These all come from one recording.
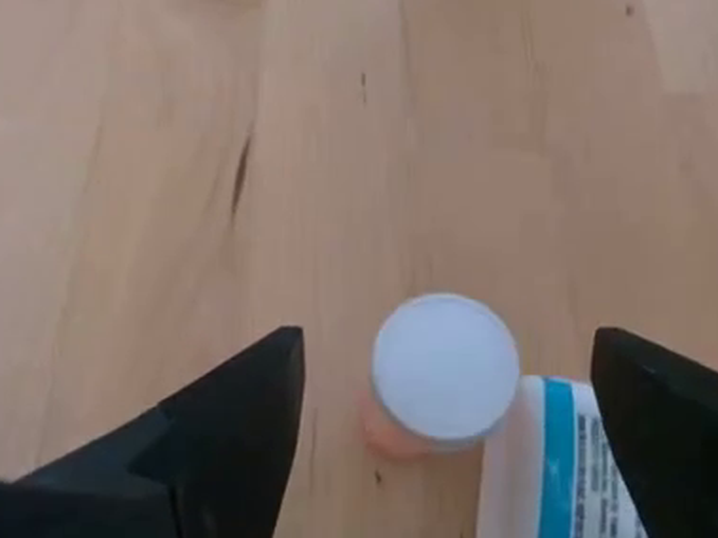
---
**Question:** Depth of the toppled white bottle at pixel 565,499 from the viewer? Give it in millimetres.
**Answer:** 119

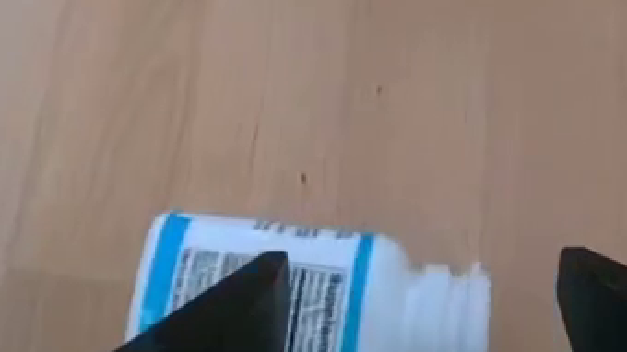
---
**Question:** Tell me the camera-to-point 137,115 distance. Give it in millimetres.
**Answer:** 194

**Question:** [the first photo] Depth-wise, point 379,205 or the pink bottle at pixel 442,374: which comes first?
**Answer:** pink bottle at pixel 442,374

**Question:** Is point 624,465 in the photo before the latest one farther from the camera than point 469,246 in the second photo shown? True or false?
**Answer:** False.

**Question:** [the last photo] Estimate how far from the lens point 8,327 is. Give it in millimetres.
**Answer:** 180

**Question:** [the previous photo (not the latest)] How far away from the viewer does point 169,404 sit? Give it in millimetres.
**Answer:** 80

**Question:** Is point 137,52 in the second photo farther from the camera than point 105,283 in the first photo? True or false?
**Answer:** True.

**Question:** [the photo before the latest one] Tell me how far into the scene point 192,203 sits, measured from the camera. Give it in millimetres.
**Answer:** 183

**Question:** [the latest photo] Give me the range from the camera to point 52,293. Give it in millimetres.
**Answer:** 182

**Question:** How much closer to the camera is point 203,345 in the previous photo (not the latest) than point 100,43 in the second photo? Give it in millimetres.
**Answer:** 32

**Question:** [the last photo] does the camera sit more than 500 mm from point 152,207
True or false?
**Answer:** False.

